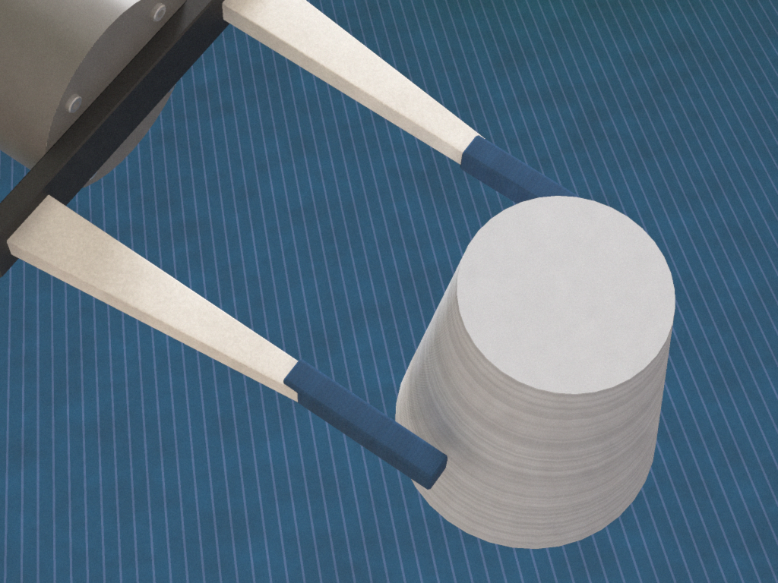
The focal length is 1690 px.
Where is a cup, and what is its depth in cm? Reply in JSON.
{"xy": [544, 373], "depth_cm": 37.0}
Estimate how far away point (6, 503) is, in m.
1.815
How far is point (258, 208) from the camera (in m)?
2.178
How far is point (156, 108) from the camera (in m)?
0.470
